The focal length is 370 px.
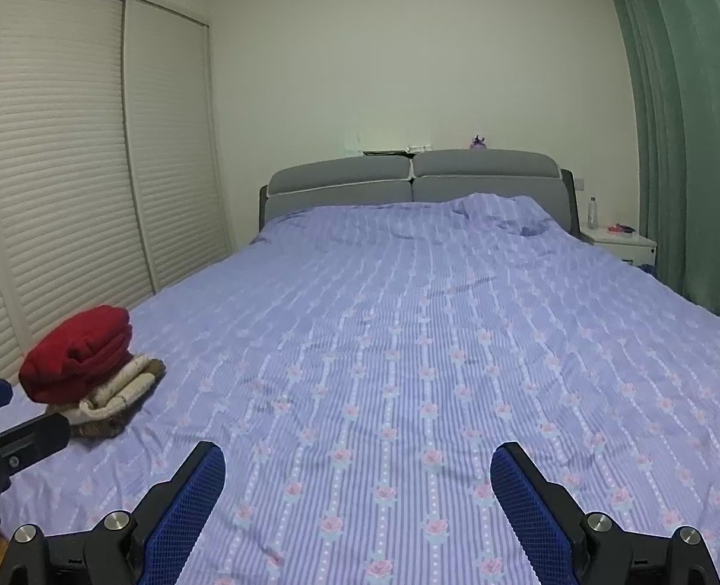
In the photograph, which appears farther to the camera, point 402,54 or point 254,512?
point 402,54

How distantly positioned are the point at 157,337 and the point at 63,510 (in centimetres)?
49.9

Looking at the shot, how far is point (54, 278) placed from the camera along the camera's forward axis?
46.01 inches

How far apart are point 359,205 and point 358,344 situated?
151.1 centimetres

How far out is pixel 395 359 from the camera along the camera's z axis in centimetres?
56.3

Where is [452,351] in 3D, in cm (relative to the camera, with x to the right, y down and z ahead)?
(14.7, 9.1, 56.6)

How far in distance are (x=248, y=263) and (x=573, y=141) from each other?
80.59 inches

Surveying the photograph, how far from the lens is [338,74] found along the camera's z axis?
2129 mm

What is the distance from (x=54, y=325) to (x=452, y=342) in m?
1.553

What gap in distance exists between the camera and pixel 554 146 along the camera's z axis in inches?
77.24

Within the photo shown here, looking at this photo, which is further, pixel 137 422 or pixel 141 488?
pixel 137 422

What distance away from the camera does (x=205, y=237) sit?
7.629ft

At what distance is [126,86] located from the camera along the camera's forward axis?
1.481 metres

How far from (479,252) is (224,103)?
221.5cm

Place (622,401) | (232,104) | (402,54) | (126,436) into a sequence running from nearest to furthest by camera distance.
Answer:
(622,401)
(126,436)
(402,54)
(232,104)

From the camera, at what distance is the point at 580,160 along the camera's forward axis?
76.13 inches

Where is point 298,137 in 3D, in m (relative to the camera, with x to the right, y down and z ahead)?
(-0.404, -1.056, 2.307)

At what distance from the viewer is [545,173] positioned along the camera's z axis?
1853mm

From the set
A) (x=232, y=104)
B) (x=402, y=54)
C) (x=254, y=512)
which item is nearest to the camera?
(x=254, y=512)

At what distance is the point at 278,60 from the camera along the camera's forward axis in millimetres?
2150

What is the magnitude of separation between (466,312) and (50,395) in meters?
0.760

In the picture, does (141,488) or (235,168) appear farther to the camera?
(235,168)

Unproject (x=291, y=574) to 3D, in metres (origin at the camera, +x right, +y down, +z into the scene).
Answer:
(-0.064, 0.256, 0.260)
